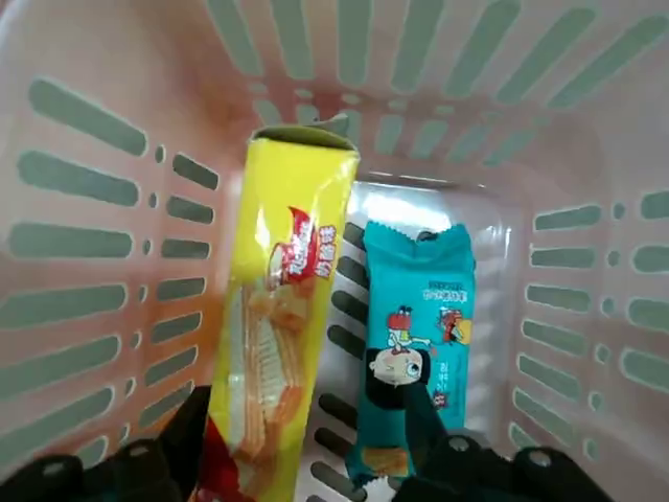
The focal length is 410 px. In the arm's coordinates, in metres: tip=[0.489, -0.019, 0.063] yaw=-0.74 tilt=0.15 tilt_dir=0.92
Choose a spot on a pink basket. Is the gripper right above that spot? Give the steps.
Pink basket: pixel (94, 220)
Going straight down, the gripper lands at: (313, 394)
Gap right in the picture ~ -0.059 m
Gap up in the picture ~ 0.063 m
Picture right, in the arm's axes = (cos(yaw), sin(yaw)) = (cos(-0.74), sin(-0.74)) = (0.738, -0.674)
Picture up, in the arm's axes = (-sin(yaw), cos(yaw)) = (0.674, 0.738)
Move = gap right * picture right + gap up * picture up = -0.059 * (0.738, -0.674) + 0.063 * (0.674, 0.738) = (-0.001, 0.086) m
Goal = tip + move = (0.489, -0.019) + (-0.001, 0.086) = (0.488, 0.067) m
Distance to move = sqrt((-0.001)**2 + 0.086**2) = 0.086 m
Lined up (within 0.02 m)? 0.086 >= 0.02, so no
